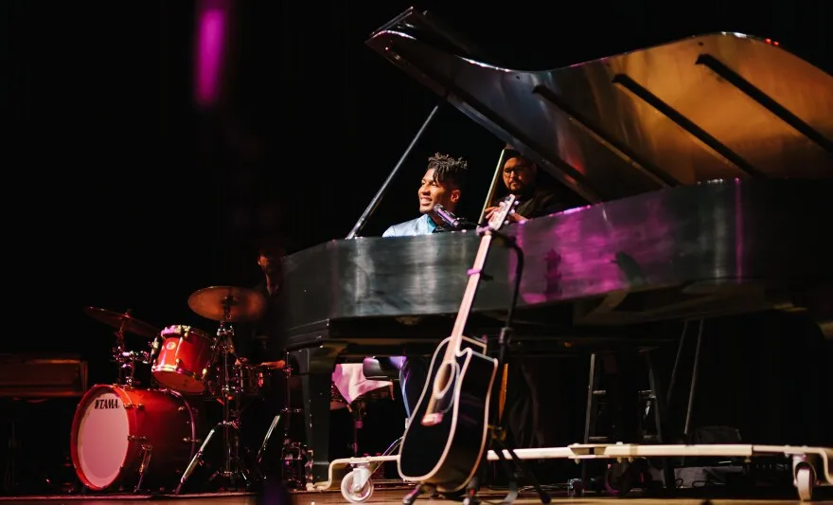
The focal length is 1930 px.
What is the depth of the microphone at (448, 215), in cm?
699.2
